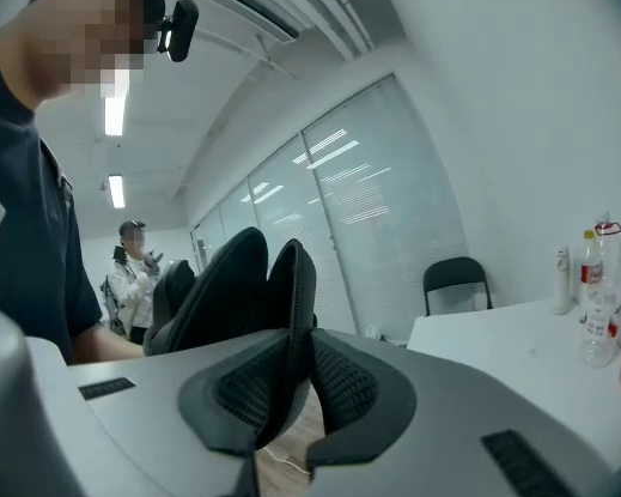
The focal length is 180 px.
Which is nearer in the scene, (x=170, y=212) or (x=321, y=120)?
(x=321, y=120)

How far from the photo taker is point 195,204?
12.118 feet

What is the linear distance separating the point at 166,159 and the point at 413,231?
4.121m

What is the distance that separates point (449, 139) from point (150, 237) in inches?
225.21

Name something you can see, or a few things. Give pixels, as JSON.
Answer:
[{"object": "case", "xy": [223, 290]}]

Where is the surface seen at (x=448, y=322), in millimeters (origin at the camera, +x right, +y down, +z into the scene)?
(512, 279, 563)

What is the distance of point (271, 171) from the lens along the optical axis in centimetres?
216.1

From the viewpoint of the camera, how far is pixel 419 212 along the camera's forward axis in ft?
4.268

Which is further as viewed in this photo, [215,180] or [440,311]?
[215,180]

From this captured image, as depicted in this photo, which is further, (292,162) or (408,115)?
(292,162)

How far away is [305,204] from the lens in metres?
1.951

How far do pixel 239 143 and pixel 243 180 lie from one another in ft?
1.951

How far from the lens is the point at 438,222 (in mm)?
1225

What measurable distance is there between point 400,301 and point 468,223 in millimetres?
853

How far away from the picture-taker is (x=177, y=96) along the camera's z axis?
1.551 m

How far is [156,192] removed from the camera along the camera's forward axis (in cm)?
348.1

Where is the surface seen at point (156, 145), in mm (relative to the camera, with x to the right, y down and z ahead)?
(-2604, -1725, 2187)

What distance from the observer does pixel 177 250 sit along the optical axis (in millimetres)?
4140
